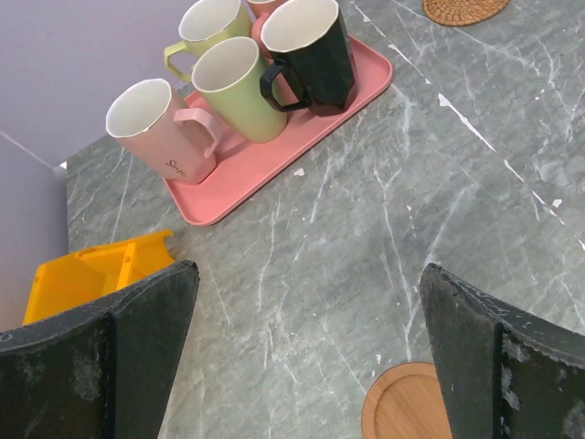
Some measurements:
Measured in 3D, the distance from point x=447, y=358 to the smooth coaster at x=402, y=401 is 21.7 cm.
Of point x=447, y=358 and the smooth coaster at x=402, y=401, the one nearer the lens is point x=447, y=358.
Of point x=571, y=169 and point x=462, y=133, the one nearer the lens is point x=571, y=169.
